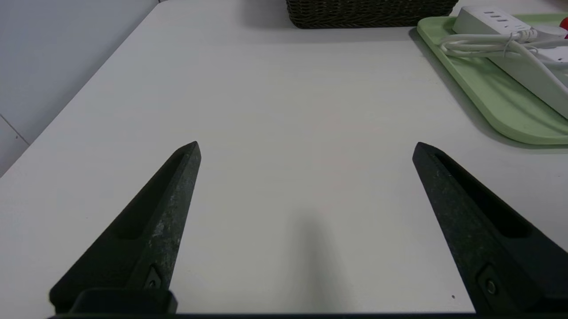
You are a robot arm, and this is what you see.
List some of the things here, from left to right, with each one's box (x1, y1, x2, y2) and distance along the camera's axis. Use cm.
green tray: [417, 13, 568, 145], 27.4 cm
white power strip: [453, 6, 568, 118], 35.8 cm

